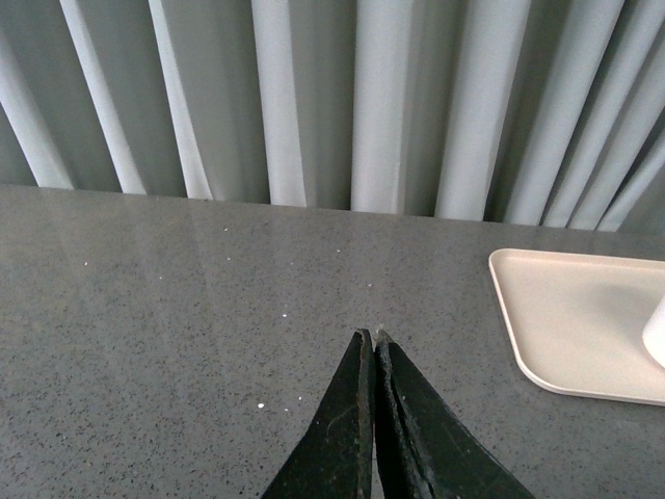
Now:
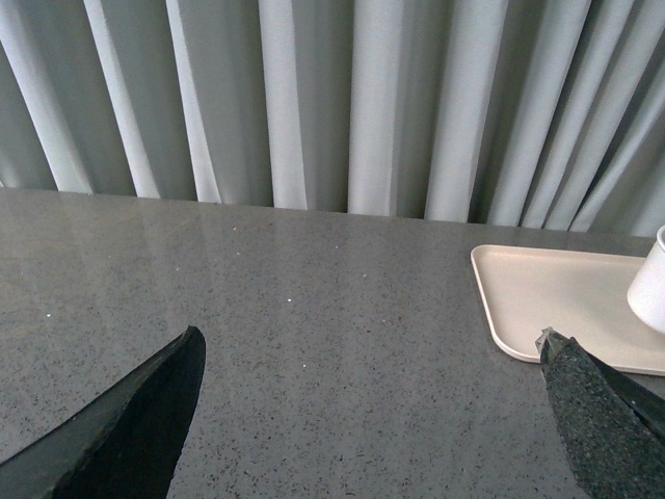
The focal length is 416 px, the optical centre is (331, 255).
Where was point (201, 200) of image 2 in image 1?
[190, 195]
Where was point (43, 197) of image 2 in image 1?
[19, 193]
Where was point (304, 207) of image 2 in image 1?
[303, 204]
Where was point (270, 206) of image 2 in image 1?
[266, 202]
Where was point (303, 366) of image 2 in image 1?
[299, 399]
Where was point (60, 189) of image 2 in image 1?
[39, 184]
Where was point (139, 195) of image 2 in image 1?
[124, 191]
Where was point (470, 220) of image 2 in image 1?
[486, 218]
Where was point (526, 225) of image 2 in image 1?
[548, 223]
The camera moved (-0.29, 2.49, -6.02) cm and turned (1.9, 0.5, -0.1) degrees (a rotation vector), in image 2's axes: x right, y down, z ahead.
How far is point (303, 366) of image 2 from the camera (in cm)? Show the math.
In image 1: (299, 399)
Lens distortion: small
Corrected for the turn = (299, 399) rotated by (-1.9, -0.5, 0.1) degrees = (295, 415)
Shift in y = 415 - 366 = 49 px
Pixels from centre = 415 - 255 = 160 px
Depth = (focal length * move down - pixels from centre * move ahead) / shift = (416 * 2.49 - 160 * (-6.02)) / 49 = (1035.84 - (-963.2)) / 49 = 1999.04 / 49 = 40.8 cm
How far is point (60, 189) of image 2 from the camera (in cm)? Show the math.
In image 1: (39, 184)
Lens distortion: small
Corrected for the turn = (39, 184) rotated by (-1.9, -0.5, 0.1) degrees = (35, 197)
Shift in x = 35 - 60 = -25 px
Pixels from centre = 35 - 331 = -296 px
Depth = (focal length * move right - pixels from centre * move ahead) / shift = (416 * (-0.29) - (-296) * (-6.02)) / (-25) = (-120.64 - 1781.92) / (-25) = -1902.56 / (-25) = 76.1 cm
